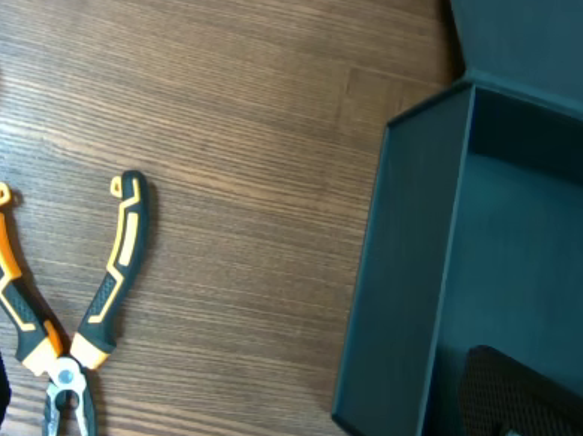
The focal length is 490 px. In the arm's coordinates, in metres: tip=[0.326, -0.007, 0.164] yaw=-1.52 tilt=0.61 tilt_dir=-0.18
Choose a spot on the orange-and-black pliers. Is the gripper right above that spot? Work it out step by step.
Orange-and-black pliers: at (42, 354)
Going straight down, the gripper lands at: (183, 299)
Gap right in the image ≈ -0.069 m
Gap up in the image ≈ -0.026 m
Image right, in the arm's axes = (cos(yaw), sin(yaw)) = (cos(-1.52), sin(-1.52)) = (0.051, -0.999)
Image up, in the arm's axes = (-sin(yaw), cos(yaw)) = (0.999, 0.051)
Move = gap right × image right + gap up × image up = -0.069 × (0.051, -0.999) + (-0.026) × (0.999, 0.051) = (-0.029, 0.068) m
Target = tip + move = (0.326, -0.007) + (-0.029, 0.068) = (0.297, 0.061) m
Distance to move = √((-0.029)² + 0.068²) = 0.074 m
Lined up (within 0.02 m)? 0.074 ≥ 0.02, so no
